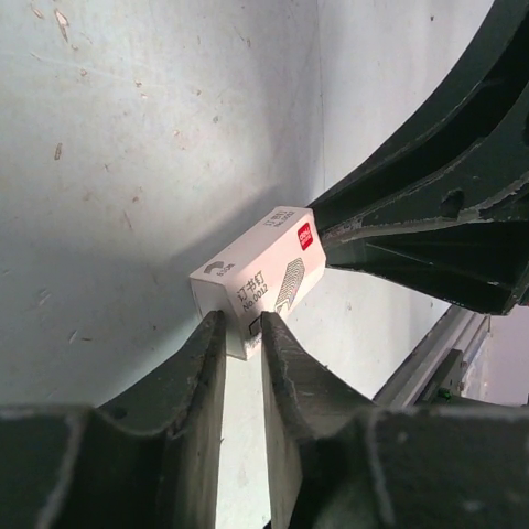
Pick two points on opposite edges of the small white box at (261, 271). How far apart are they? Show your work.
True size ≈ 3.1 cm
Edge pixels: (237, 239), (291, 310)
Size in pixels = √((291 - 237)² + (310 - 239)²) = 89 px
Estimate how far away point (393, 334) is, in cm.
32.3
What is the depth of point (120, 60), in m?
0.12
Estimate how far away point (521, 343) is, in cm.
63.1
